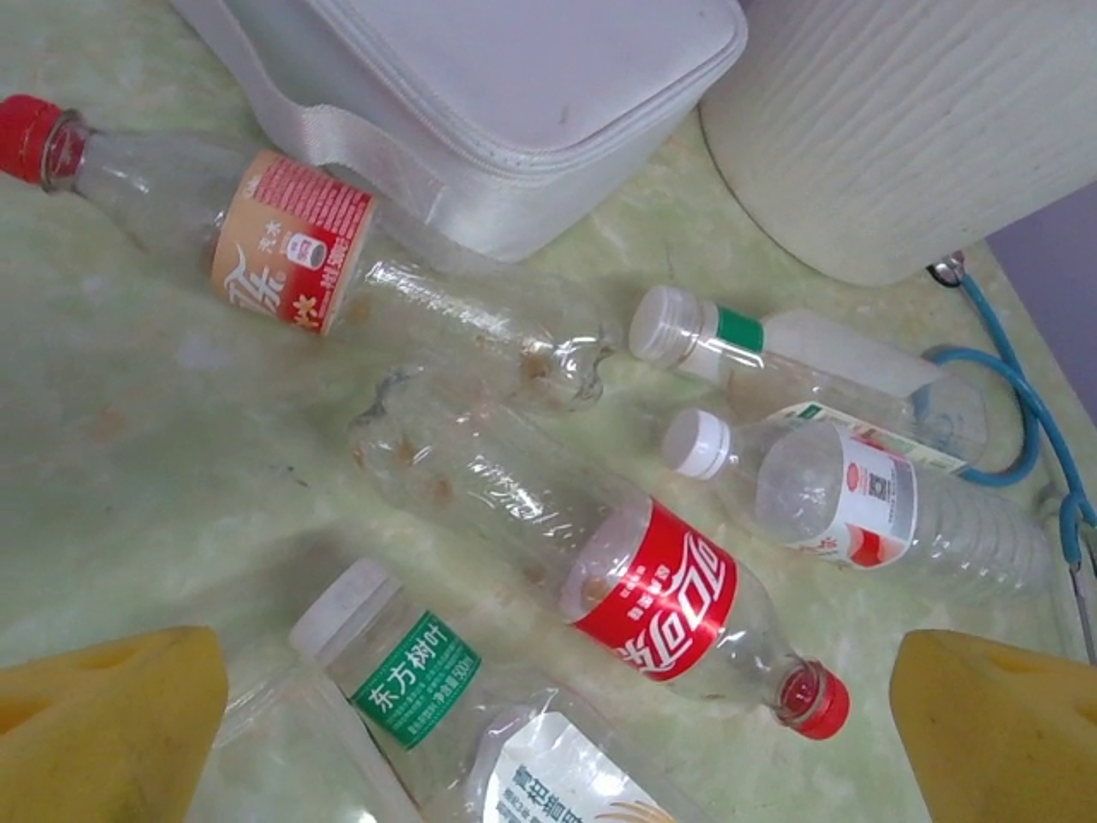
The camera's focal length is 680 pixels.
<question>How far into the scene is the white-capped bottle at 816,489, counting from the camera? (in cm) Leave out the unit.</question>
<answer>31.4</answer>
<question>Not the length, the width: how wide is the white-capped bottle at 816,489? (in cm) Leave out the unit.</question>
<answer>5.9</answer>
